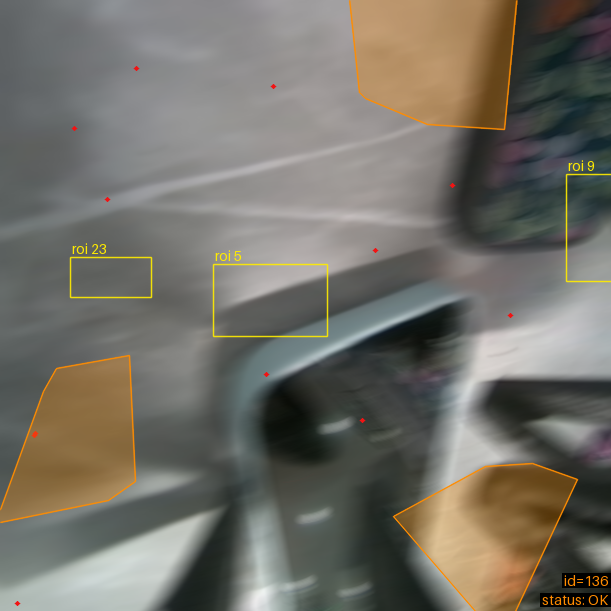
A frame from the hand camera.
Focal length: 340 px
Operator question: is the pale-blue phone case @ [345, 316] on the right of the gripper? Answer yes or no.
Yes
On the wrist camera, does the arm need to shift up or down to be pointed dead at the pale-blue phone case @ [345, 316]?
up
